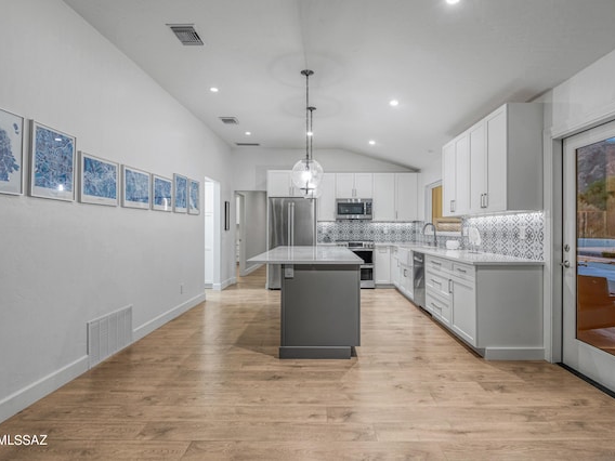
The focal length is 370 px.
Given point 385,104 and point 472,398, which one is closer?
point 472,398

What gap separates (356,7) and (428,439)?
283cm

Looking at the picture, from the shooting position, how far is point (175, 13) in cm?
279

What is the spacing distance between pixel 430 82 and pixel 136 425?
148 inches

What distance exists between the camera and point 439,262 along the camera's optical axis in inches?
173

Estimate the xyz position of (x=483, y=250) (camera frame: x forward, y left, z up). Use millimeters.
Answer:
(4662, -2217, -252)

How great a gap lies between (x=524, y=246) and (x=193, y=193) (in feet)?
13.8

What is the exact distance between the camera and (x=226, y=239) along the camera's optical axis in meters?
7.17

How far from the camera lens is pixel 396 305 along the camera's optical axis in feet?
18.1

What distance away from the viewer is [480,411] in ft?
7.81

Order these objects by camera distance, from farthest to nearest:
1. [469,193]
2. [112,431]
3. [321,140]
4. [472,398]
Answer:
[321,140] > [469,193] > [472,398] > [112,431]

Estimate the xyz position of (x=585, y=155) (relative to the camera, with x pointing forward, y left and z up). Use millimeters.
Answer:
(3029, -2262, 614)

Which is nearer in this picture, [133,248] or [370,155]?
[133,248]

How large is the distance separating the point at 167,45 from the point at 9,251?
2182 millimetres

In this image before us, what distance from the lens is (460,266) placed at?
3.73 metres

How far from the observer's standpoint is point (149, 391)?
263 centimetres

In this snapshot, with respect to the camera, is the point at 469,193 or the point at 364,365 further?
the point at 469,193

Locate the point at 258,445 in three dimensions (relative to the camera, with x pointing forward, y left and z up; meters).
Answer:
(1.99, 0.27, -1.17)

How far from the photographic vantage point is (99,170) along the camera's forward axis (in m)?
3.13

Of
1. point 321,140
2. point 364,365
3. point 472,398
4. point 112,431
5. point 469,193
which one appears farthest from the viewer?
point 321,140

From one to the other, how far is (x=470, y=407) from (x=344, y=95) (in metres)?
3.44

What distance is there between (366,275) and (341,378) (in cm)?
403

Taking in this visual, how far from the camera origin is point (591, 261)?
2957 mm
